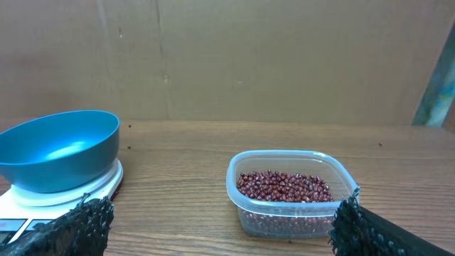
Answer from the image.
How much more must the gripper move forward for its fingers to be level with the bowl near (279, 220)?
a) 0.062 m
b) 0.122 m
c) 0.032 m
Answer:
b
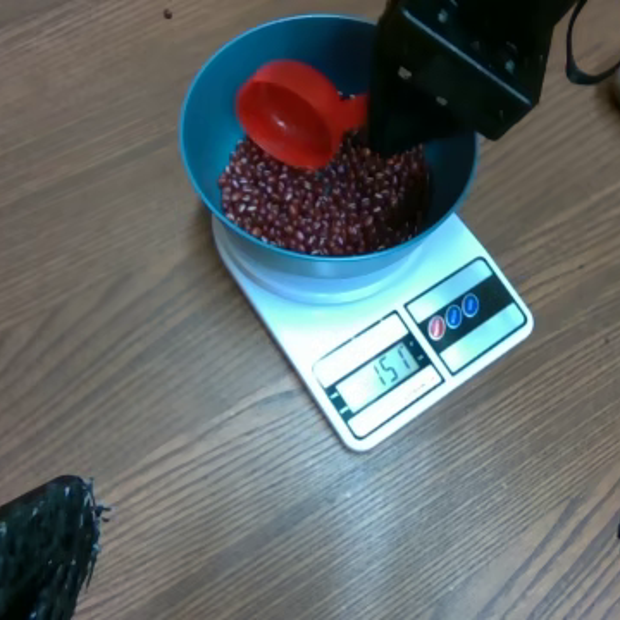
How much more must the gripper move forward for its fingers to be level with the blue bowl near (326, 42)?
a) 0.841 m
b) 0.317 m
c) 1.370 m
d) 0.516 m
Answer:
b
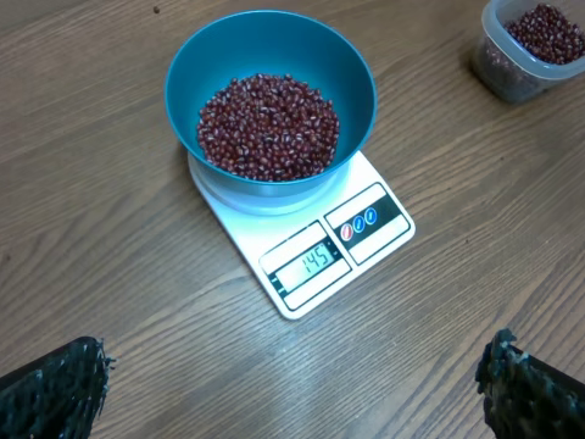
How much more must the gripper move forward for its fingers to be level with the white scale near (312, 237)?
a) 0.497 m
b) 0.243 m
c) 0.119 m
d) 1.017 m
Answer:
b
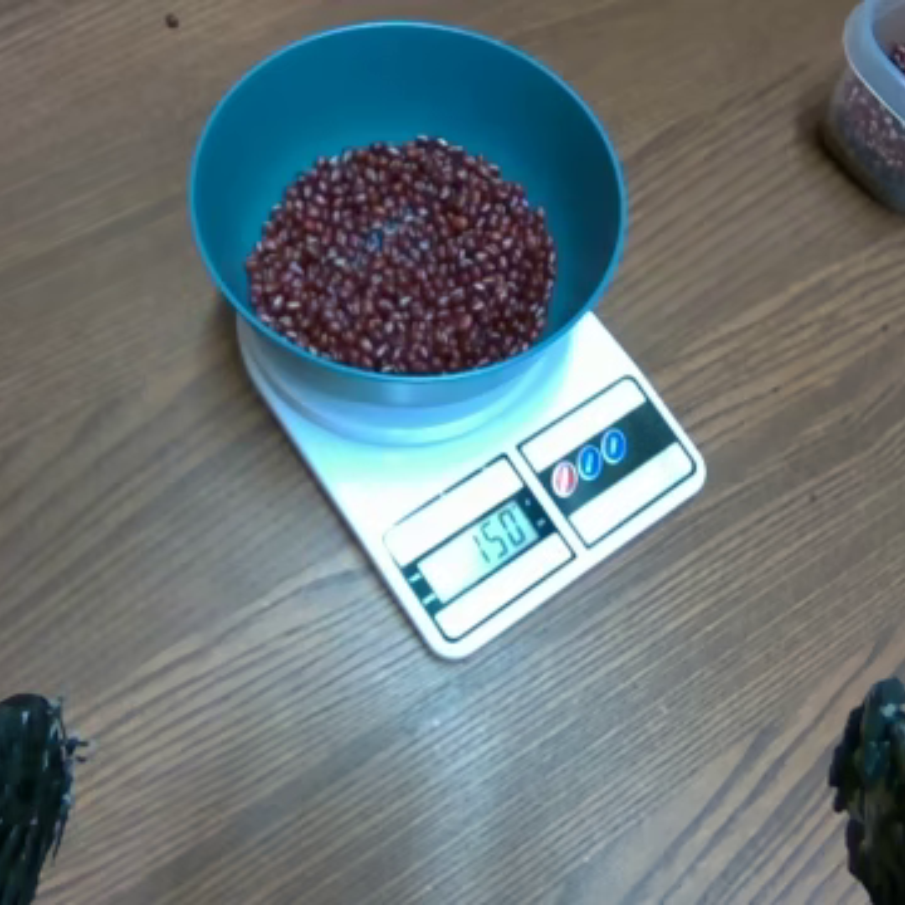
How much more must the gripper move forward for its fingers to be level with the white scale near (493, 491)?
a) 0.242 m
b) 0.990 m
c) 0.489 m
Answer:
a
